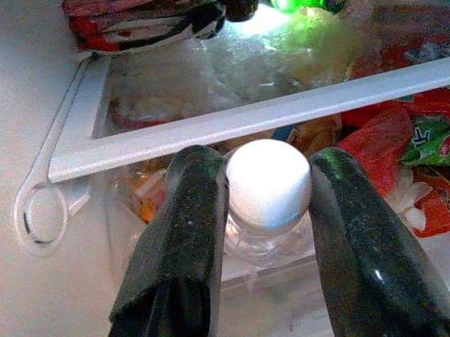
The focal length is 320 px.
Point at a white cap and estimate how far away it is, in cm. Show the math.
Position in the image: (267, 171)
Edges: (264, 139), (274, 234)
Apparent span = √((274 − 264)² + (234 − 139)²) = 96 px
True span ≈ 2.8 cm
Distance = focal length × true span ÷ apparent span = 320 × 2.8 ÷ 96 = 9.3 cm
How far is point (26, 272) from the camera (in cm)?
15.2
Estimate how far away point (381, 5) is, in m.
0.448
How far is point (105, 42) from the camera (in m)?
0.386
